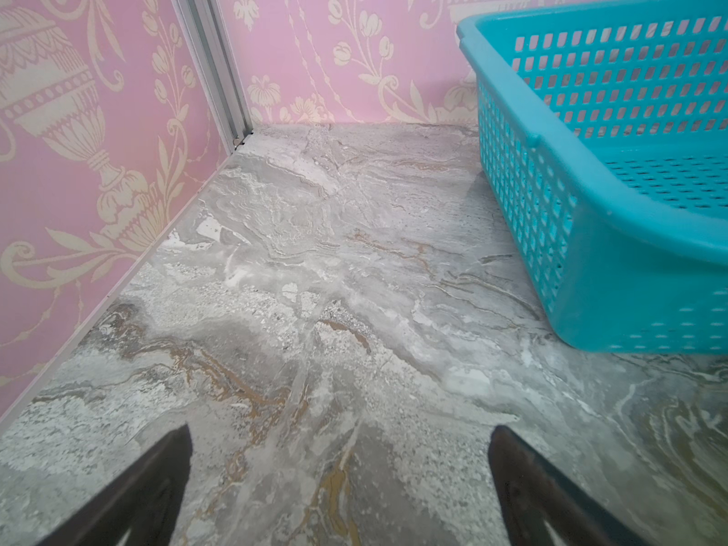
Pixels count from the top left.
Of pixel (255, 364) and pixel (132, 228), which lies nearer to the camera?
1: pixel (132, 228) 2: pixel (255, 364)
2
Report the depth value at pixel (405, 139).
1: 58.1 cm 2: 35.1 cm
2
Can you tell how far pixel (31, 519) is from the camera?
1: 29.0 cm 2: 63.6 cm 3: 13.2 cm 4: 6.0 cm
3
Of pixel (513, 393) and pixel (654, 267), which is a longer way from the camera?
1: pixel (654, 267) 2: pixel (513, 393)
2
Camera-to-pixel (452, 22) range?
1: 51.3 cm 2: 78.6 cm 3: 33.5 cm
3
